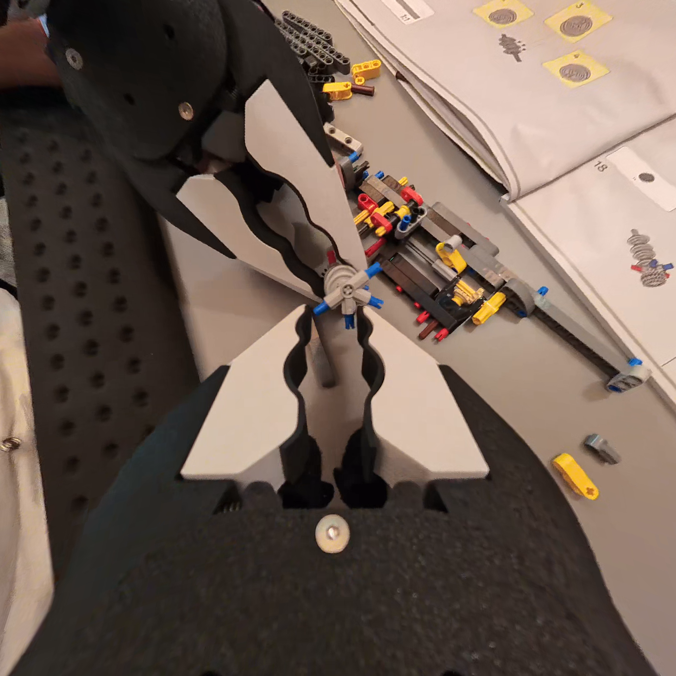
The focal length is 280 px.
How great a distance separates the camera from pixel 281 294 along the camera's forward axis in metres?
0.199

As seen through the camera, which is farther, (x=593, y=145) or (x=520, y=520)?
(x=593, y=145)

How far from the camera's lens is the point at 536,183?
0.190 meters

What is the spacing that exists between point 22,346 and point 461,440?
33.1 centimetres

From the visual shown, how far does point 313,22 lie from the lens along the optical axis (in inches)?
9.93

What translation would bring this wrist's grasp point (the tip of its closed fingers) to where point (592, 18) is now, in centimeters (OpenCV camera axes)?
(19.8, -23.3, 6.8)

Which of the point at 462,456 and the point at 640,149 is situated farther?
the point at 640,149

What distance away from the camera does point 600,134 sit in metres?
0.191

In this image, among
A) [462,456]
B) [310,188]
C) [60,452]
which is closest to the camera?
[462,456]

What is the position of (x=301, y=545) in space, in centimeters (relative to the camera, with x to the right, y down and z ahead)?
(-0.6, 3.5, 4.8)

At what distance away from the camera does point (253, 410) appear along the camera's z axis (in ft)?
0.257

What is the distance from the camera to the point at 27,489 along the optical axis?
19.0cm

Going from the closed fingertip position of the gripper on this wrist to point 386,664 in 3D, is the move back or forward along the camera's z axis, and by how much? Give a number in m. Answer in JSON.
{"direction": "back", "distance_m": 0.115}

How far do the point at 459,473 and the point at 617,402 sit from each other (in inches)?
6.78

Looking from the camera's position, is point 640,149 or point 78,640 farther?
point 640,149

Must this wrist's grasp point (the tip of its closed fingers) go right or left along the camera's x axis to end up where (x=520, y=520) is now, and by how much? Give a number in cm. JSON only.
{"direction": "right", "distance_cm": 3.6}

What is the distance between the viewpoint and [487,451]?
6.7 cm

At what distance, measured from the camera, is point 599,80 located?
20.3 cm

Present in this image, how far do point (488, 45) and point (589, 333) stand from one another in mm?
230

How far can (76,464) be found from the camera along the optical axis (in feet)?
0.531

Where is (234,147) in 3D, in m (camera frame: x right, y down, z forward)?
(-0.050, -0.091, 0.136)

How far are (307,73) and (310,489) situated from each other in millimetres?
319

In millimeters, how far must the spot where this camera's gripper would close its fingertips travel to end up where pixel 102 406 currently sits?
151

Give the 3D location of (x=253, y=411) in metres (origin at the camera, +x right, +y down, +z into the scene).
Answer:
(-0.023, 0.020, 0.078)

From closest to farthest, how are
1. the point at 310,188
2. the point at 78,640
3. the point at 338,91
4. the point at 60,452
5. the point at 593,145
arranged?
1. the point at 78,640
2. the point at 310,188
3. the point at 60,452
4. the point at 593,145
5. the point at 338,91

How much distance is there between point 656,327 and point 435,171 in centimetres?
17.1

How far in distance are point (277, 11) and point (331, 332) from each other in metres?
0.306
